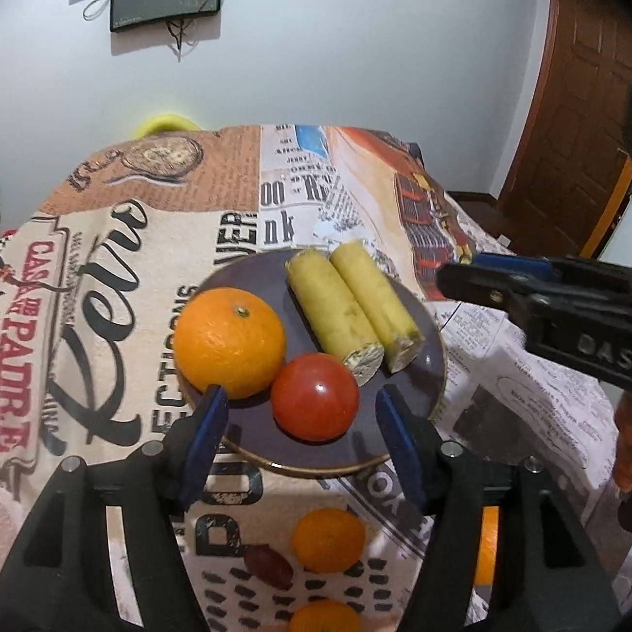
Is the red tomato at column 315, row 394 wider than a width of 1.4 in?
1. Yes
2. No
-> 1. Yes
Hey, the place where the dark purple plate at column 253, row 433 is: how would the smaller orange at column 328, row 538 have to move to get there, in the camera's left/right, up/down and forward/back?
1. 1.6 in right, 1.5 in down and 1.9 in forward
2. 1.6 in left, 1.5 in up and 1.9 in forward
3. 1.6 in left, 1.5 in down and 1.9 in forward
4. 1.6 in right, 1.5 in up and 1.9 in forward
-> 2. 1.6 in left, 1.5 in up and 1.9 in forward
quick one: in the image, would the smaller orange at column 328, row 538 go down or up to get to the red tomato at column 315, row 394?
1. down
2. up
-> 2. up
